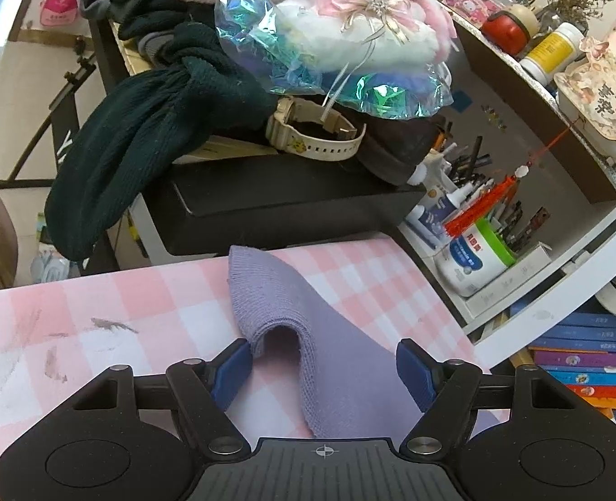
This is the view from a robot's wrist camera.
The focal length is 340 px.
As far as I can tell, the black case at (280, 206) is 9.5 in from the camera.
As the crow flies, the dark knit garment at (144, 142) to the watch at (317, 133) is 6.3 in.
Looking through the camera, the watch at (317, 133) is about 11.8 in away.
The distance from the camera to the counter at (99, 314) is 4.8 in.
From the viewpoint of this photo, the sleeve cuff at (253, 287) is 6.9 in away.
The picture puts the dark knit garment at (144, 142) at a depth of 7.6 in.
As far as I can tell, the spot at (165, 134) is 7.5 in from the camera.
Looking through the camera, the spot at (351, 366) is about 7.4 in away.
